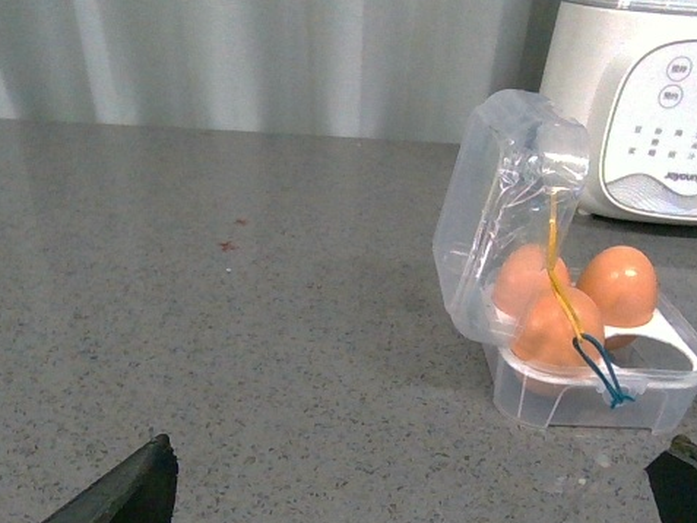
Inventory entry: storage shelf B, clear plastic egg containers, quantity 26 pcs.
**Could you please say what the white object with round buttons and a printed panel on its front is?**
It is a white kitchen appliance with a control panel.

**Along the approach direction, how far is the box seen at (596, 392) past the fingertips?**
Looks like 13.2 cm.

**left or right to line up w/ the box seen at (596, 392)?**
My answer: right.

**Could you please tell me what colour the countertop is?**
The countertop is speckled grey.

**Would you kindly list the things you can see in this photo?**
I can see three eggs in a clear plastic container with a yellow and blue cord, a white appliance, a speckled countertop, a pale curtain-like backdrop and the dark gripper fingertips.

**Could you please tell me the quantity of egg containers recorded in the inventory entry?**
26 pcs

